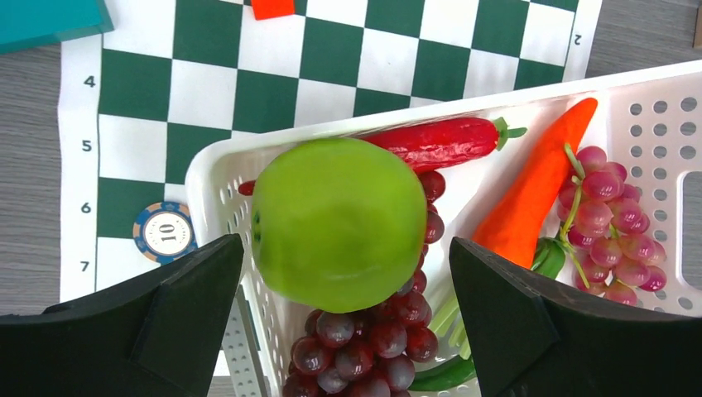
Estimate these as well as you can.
Input: Relative to the white basket @ (230,161), is steering to the left a move away from or toward it?
Output: toward
Input: Someone sees this photo reflected in a mirror. Which half, left or right, should they look at to find the carrot @ (507,231)?
Output: left
